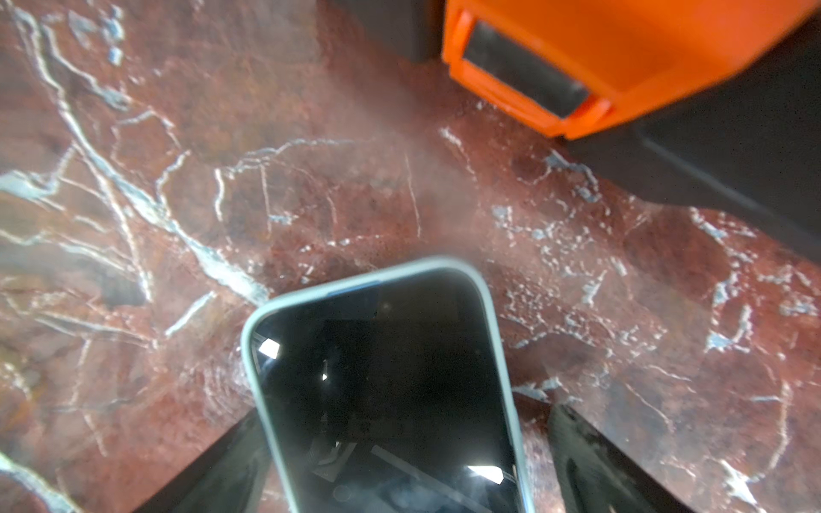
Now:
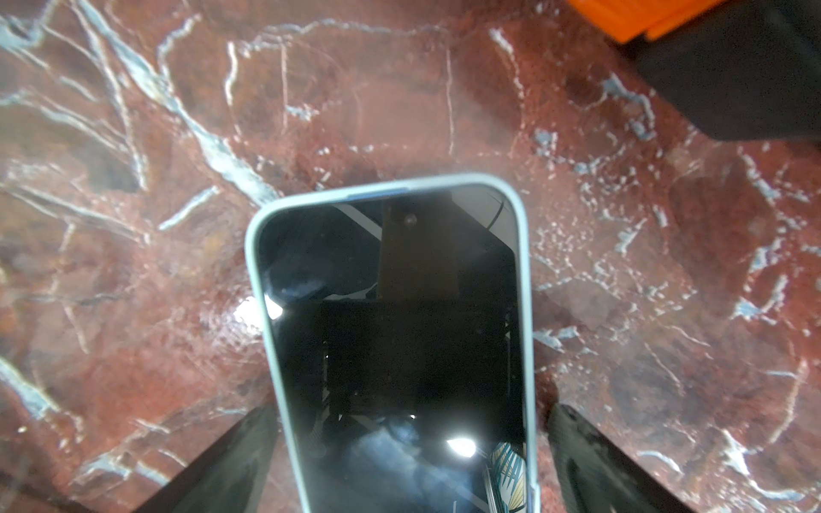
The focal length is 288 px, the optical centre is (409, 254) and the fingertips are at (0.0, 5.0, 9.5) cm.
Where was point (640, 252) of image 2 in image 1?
[606, 300]
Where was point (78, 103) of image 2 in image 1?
[90, 235]
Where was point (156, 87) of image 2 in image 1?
[156, 214]
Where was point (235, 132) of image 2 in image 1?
[227, 242]
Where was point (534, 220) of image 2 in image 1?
[502, 285]
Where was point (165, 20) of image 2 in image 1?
[160, 158]
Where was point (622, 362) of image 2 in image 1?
[609, 406]
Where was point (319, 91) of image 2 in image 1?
[296, 199]
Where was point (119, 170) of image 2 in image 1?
[128, 287]
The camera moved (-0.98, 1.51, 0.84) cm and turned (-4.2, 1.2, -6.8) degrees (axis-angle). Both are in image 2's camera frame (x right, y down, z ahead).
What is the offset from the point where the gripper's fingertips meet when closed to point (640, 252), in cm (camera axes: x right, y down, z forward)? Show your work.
In image 1: (606, 300)
Lens distortion: small
Without the rotation = (606, 300) rotated by (4.2, -1.2, 6.8) degrees = (590, 300)
Disparity in x = 590 - 640 = -50 px
Pixels from centre = 590 - 409 = 181 px
Depth = (focal length * move right - pixels from centre * move ahead) / disparity = (288 * (-0.98) - 181 * 0.84) / (-50) = (-282.24 - 152.04) / (-50) = -434.28 / (-50) = 8.7 cm
Right of the camera = (x - centre x) * depth / focal length = (640 - 409) * 8.7 / 288 = 7.0 cm
Down from the camera = (y - centre y) * depth / focal length = (252 - 254) * 8.7 / 288 = -0.1 cm
From the fingertips = (right, down, depth) - fingertips = (7.0, -0.1, 8.7) - (0.0, 5.0, 9.5) = (7.0, -5.1, -0.8) cm
Between the fingers? no
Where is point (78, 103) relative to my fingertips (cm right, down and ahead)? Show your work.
In image 1: (90, 235)
Lens distortion: small, but non-square pixels can throw off triangulation
Depth ~ 8.1 cm
Right of the camera ~ -9.4 cm
Down from the camera ~ -4.0 cm
From the fingertips = (right, down, depth) - fingertips = (-9.4, -4.0, 8.1) - (0.0, 5.0, 9.5) = (-9.4, -9.0, -1.4) cm
Between the fingers? no
